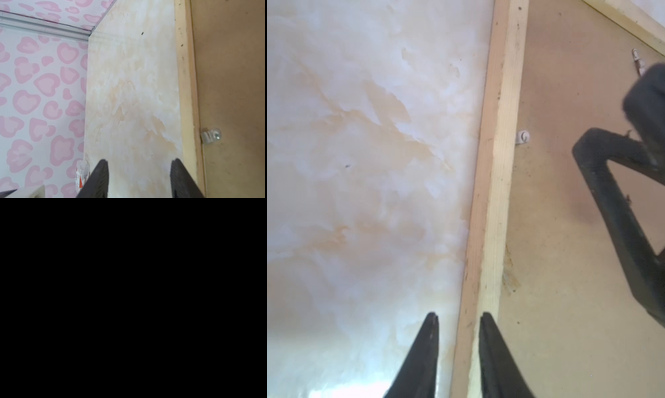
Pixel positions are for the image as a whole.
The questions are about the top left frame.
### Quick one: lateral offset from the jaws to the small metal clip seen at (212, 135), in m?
0.058 meters right.

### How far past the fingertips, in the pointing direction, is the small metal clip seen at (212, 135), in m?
About 0.030 meters.

